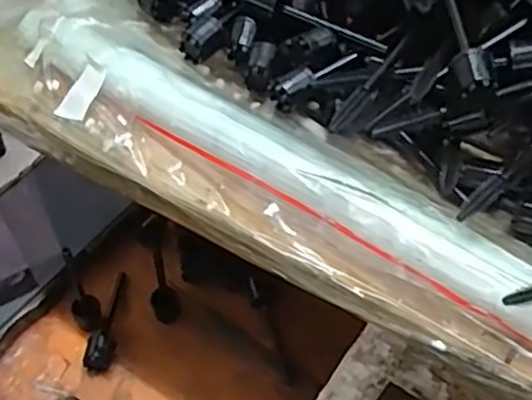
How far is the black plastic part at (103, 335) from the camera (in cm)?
38.6
